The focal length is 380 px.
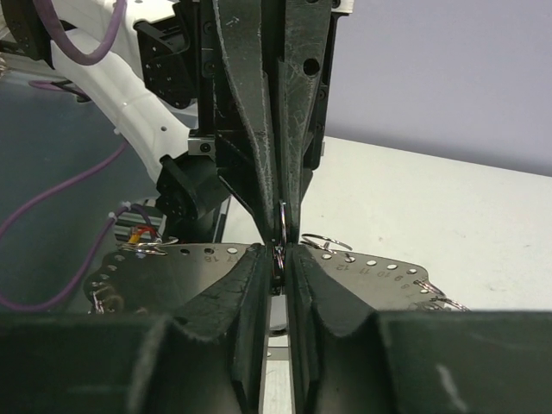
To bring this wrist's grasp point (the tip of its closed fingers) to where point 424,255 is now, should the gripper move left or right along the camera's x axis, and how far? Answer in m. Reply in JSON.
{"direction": "right", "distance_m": 0.234}

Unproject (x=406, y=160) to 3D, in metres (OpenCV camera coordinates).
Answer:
(0.255, -0.090, 0.722)

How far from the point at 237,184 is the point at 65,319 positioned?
0.516 feet

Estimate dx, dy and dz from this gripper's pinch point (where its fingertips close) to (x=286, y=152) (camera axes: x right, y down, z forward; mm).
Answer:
(4, -41, 7)

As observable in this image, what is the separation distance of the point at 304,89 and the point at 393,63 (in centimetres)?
52.9

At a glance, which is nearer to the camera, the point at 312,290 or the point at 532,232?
the point at 312,290

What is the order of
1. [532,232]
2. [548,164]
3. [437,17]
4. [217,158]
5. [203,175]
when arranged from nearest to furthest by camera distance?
[217,158] < [203,175] < [437,17] < [532,232] < [548,164]

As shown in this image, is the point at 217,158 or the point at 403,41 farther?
the point at 403,41

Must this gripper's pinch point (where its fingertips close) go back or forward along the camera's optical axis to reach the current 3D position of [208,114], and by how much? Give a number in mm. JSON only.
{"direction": "forward", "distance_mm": 60}

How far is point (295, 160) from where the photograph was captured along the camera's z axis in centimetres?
15.6

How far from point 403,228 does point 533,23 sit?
1.202ft

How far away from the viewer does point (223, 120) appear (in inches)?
7.48

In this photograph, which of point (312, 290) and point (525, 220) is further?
point (525, 220)

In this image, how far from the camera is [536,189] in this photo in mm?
729

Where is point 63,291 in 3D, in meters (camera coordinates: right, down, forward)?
(-0.259, 0.104, 0.461)

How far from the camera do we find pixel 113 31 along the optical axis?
1.072 feet

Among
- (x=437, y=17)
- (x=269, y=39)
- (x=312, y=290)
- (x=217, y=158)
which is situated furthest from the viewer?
(x=437, y=17)

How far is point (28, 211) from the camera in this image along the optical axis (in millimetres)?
524

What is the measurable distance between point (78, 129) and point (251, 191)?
22.39 inches

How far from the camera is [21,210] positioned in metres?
0.522

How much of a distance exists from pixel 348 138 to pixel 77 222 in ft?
1.675

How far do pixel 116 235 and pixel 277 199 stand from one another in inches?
16.78

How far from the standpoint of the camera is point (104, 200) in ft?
1.819

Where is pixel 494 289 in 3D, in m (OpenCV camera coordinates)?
(0.337, 0.127, 0.565)

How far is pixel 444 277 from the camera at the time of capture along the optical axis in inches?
22.19

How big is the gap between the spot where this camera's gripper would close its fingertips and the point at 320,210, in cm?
46.6

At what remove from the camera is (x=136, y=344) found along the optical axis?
0.033 metres
